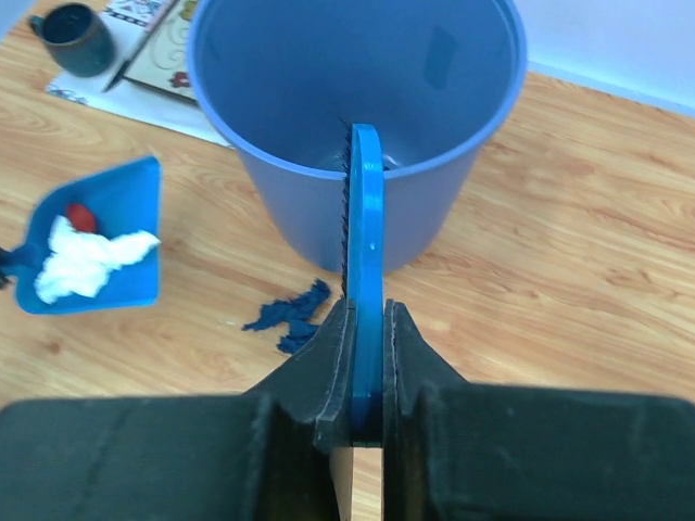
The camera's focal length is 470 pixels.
At which pixel can you see the blue brush, and how far away, in cm? Answer: (365, 217), 13.6 centimeters
